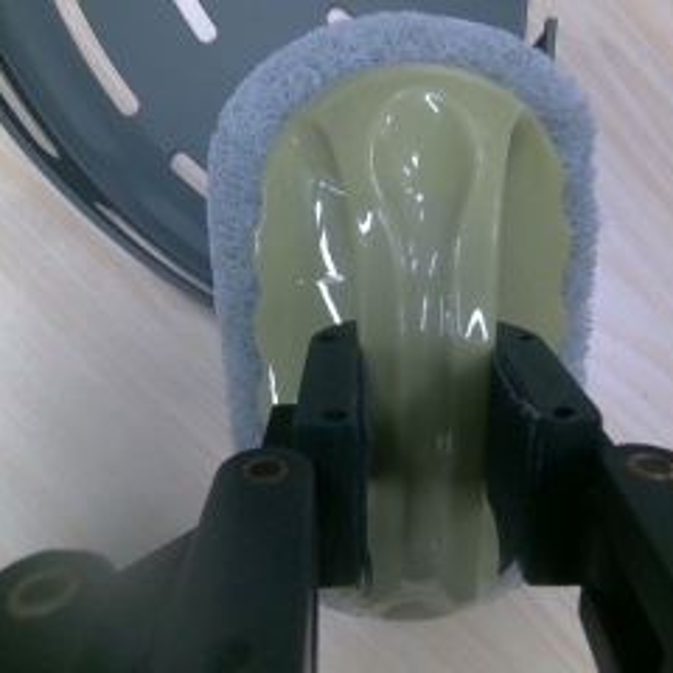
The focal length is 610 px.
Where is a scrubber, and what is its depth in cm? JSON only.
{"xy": [402, 217], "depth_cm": 9.3}
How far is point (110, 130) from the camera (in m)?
0.232
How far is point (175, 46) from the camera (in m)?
0.231
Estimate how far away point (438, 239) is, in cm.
9.3
